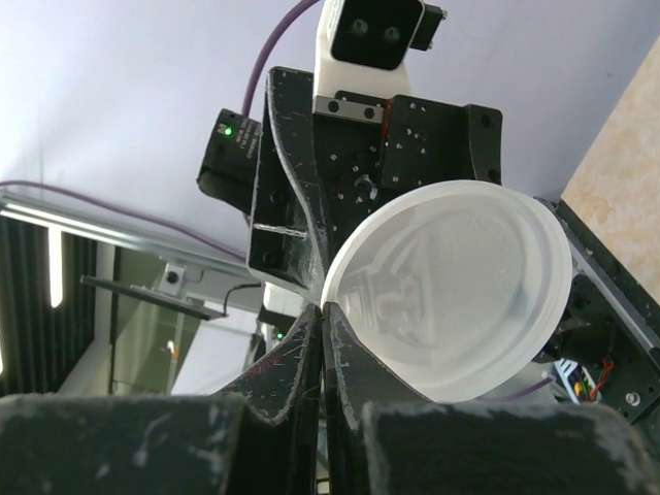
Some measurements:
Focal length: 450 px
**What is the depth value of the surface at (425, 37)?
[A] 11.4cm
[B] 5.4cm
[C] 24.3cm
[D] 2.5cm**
[C]

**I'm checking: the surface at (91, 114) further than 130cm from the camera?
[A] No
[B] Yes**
[A]

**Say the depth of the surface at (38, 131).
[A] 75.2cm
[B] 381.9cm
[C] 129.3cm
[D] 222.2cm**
[A]

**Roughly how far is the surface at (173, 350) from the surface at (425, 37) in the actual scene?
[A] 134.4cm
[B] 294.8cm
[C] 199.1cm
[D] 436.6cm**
[D]

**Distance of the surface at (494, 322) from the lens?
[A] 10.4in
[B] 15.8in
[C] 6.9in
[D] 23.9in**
[C]

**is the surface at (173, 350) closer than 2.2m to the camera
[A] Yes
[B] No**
[B]

